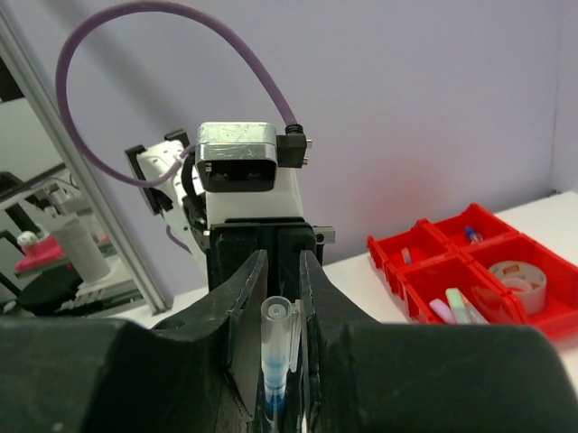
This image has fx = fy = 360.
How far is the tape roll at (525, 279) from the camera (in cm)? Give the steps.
Actual size ≈ 8.8 cm
Opposite edges: (506, 260), (544, 302)
Size in pixels = √((544 - 506)² + (302 - 260)²) = 57 px
Depth = focal length · actual size / size in pixels = 360 · 8.8 / 57 = 55.6 cm
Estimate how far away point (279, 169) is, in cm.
20.5
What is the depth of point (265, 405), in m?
0.17
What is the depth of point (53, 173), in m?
0.85
